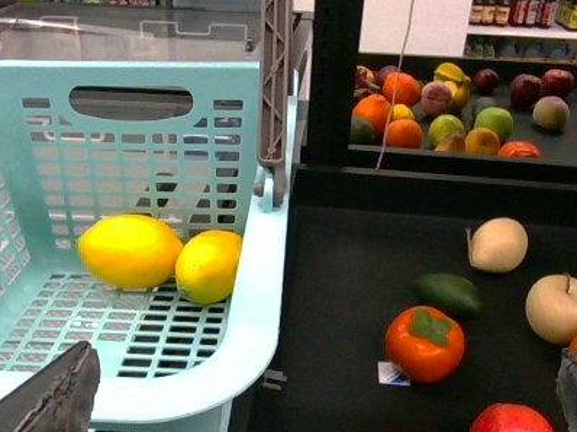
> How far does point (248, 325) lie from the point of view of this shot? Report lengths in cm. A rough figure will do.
~18 cm
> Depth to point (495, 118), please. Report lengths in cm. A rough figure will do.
~128 cm
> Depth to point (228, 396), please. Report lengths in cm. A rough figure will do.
~16 cm
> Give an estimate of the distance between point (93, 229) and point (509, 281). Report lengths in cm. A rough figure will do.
~59 cm
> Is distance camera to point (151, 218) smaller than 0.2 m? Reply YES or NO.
NO
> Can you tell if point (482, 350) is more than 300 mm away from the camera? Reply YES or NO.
YES
